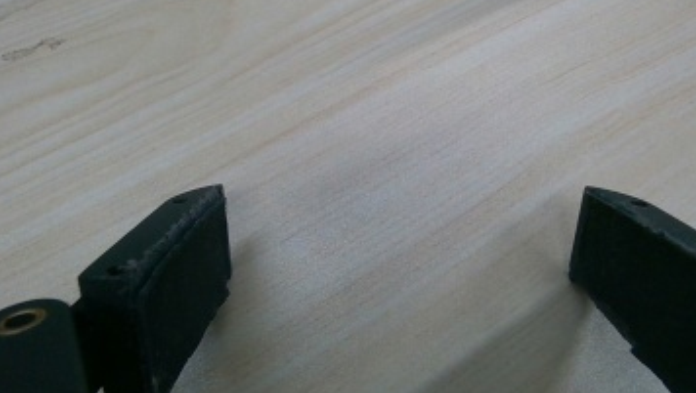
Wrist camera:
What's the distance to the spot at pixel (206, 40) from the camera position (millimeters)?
around 185 millimeters
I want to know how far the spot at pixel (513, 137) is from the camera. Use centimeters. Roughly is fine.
around 16 centimeters
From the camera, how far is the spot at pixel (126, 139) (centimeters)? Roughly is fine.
around 16 centimeters
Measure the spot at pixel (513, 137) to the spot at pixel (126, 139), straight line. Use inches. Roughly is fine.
around 6 inches
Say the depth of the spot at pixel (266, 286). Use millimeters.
around 128 millimeters
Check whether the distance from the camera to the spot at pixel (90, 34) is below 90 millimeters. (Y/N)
N
